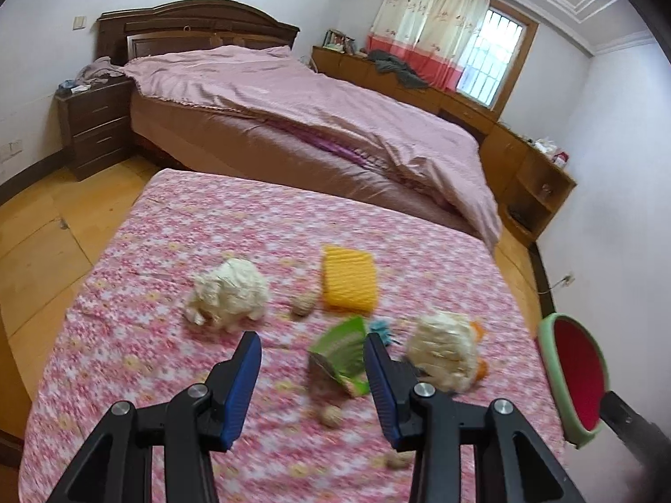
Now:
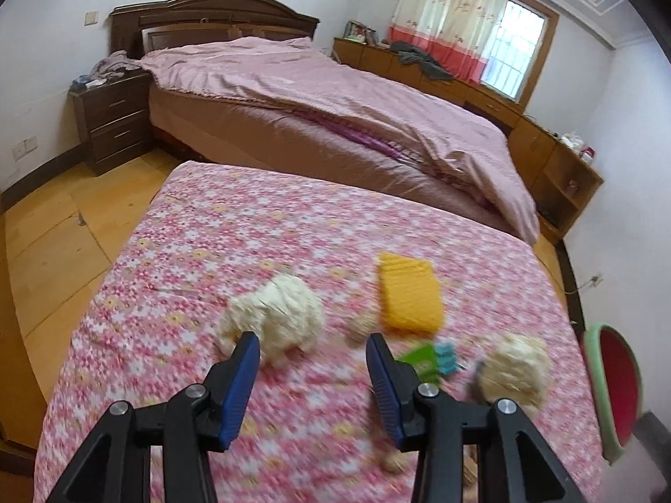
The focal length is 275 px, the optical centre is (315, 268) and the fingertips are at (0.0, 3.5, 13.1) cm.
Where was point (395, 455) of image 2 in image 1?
[330, 409]
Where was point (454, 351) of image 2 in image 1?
[387, 327]
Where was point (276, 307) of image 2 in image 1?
[229, 281]
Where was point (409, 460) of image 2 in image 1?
[342, 415]
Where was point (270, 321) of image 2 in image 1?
[224, 292]
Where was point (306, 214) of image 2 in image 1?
[264, 214]
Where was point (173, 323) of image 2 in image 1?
[150, 300]
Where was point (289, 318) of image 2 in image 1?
[239, 290]
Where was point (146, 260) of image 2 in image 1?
[130, 251]
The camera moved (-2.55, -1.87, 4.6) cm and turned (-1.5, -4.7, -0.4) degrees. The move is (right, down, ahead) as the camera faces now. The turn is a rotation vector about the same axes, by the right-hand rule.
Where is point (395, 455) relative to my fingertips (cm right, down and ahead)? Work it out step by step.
Same point in image 1: (330, 409)
Lens distortion: too large to triangulate
Depth ≈ 13.8 cm
Right of the camera ≈ 5.0 cm
Down from the camera ≈ 11.8 cm
Offset = (right, down, depth) − fingertips = (5.0, 11.8, 13.8) − (0.0, 3.5, 13.1) = (5.0, 8.3, 0.7) cm
If I closed now, would that point be between the fingertips? no
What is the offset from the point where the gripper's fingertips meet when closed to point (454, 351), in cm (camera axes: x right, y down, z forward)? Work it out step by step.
Same point in image 1: (387, 327)
Lens distortion: too large to triangulate
Depth ≈ 19.6 cm
Right of the camera ≈ 11.3 cm
Down from the camera ≈ 6.8 cm
Offset = (right, down, depth) − fingertips = (11.3, 6.8, 19.6) − (0.0, 3.5, 13.1) = (11.3, 3.3, 6.5) cm
If I closed now, would that point be between the fingertips? no
